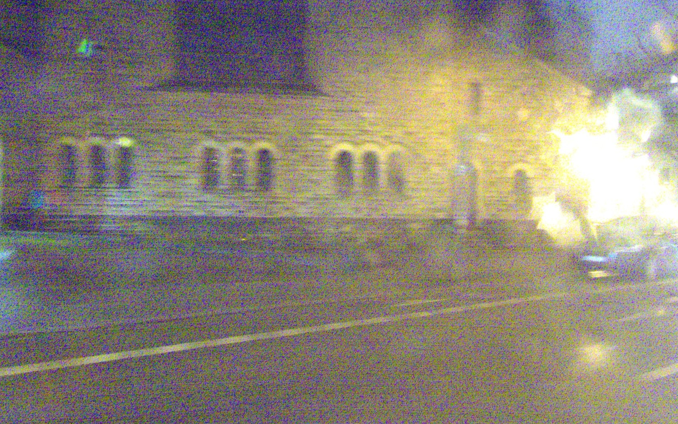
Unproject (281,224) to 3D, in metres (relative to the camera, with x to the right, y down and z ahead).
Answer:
(-1.99, 0.41, 14.05)

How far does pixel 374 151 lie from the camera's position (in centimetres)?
1620

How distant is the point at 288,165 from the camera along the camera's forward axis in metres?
16.0

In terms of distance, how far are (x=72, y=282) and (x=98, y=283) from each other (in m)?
0.43

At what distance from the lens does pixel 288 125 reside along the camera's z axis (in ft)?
52.0

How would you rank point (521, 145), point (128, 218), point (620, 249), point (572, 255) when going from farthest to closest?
point (521, 145), point (128, 218), point (572, 255), point (620, 249)

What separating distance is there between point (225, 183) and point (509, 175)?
39.8ft

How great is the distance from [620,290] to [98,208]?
17.0 metres

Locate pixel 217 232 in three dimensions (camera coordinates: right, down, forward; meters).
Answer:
(-4.72, 0.78, 15.79)

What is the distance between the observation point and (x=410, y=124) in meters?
16.0

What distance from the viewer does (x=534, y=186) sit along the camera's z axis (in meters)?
17.2

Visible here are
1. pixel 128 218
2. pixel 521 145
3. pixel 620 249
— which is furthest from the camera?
pixel 521 145

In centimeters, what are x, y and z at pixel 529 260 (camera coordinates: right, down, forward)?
(587, 142, 1186)

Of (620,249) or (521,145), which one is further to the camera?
(521,145)

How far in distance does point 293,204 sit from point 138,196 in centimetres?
595

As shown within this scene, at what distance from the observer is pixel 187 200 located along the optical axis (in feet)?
51.9

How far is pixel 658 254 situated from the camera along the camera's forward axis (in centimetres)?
944

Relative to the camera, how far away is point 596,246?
379 inches

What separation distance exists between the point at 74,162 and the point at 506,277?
16.3m

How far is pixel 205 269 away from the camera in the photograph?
9.50 m

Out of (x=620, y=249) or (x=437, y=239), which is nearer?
(x=620, y=249)

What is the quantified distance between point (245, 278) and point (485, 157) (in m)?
12.5
